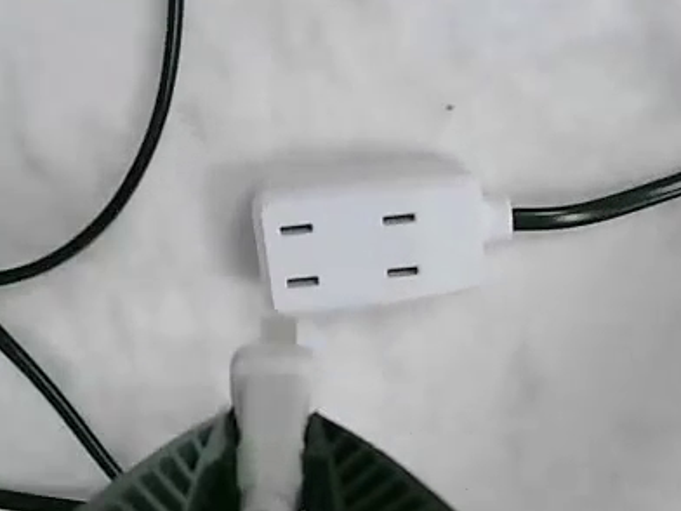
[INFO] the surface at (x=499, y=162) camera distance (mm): 177
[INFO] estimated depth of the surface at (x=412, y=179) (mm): 170
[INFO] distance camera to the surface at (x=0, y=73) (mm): 164
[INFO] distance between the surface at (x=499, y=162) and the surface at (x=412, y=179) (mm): 21
